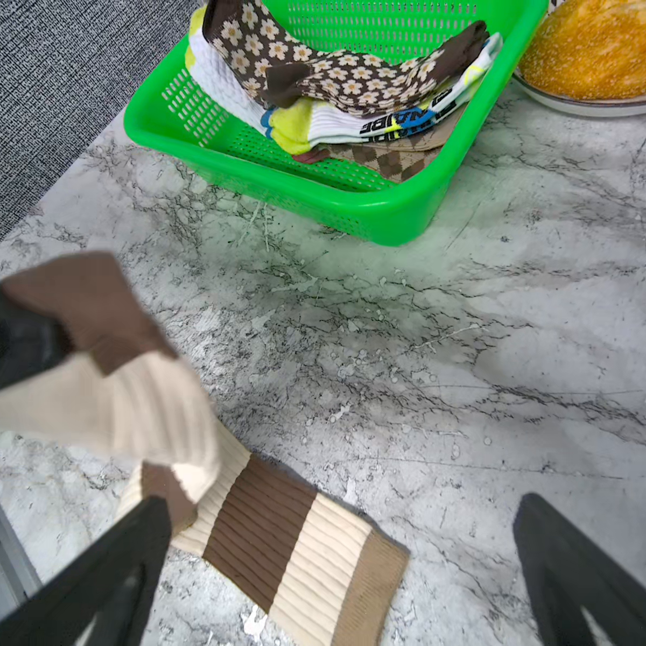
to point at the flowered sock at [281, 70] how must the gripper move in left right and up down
Left 0.061 m, up 0.127 m

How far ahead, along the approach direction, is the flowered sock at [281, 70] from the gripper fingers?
0.345 m

